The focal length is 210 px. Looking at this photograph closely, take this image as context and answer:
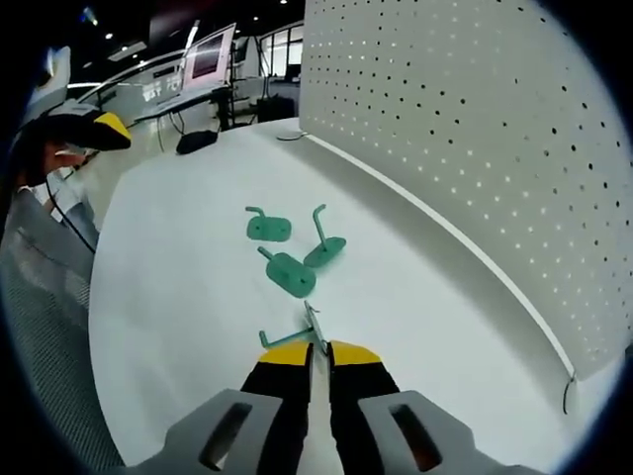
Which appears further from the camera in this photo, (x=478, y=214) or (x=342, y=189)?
(x=342, y=189)

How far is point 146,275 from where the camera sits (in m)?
0.155

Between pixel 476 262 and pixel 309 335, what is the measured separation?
203 mm

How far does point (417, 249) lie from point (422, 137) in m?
0.135

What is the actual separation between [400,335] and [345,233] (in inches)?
4.47

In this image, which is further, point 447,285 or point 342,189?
point 342,189

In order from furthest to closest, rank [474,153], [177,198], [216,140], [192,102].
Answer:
1. [192,102]
2. [216,140]
3. [177,198]
4. [474,153]

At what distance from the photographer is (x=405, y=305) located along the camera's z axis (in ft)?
0.521

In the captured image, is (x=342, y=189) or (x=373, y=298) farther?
(x=342, y=189)

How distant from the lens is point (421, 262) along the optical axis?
0.191 meters

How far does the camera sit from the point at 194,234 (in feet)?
0.646

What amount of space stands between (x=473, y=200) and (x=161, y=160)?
0.556 m

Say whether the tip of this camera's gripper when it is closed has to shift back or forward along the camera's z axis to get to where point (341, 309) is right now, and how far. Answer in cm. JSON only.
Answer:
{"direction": "forward", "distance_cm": 2.8}

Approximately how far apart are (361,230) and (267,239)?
96 millimetres

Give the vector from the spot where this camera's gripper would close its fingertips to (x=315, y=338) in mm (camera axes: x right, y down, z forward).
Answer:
(-15, 11, 9)

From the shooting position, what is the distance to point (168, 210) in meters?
0.222

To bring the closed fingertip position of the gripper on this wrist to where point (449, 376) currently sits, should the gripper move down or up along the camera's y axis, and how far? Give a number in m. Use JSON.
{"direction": "down", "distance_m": 0.047}

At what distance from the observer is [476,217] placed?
18.9 cm

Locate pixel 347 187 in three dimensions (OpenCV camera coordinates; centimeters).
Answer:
(3.7, -7.7, 27.0)

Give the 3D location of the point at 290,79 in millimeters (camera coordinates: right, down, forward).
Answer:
(-378, -2125, 2052)

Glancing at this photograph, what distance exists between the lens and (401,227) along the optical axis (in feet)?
0.737

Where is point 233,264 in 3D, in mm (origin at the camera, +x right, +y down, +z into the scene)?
(-76, 18, 175)

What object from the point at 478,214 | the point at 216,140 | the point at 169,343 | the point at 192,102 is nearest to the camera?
the point at 169,343

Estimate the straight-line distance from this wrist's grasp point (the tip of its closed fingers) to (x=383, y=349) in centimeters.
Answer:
4.1

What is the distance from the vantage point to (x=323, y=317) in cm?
15.0

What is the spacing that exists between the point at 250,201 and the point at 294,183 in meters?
0.065

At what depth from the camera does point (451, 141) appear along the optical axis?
0.177m
